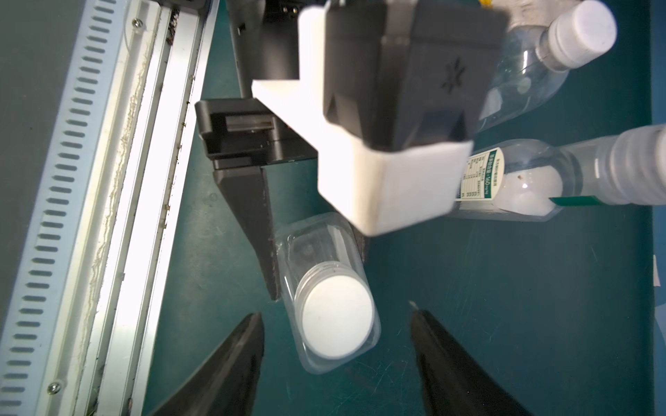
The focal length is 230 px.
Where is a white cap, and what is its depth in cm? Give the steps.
Location: (338, 306)
Opposite edges: (302, 308), (372, 325)
Apparent size = sqrt((372 - 302)**2 + (325 - 308)**2) = 72 px
True size ~ 3.7 cm
Distance = focal length * true size / apparent size = 230 * 3.7 / 72 = 11.8 cm
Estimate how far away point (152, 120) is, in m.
0.26
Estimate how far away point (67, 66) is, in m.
0.25
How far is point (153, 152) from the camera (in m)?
0.26
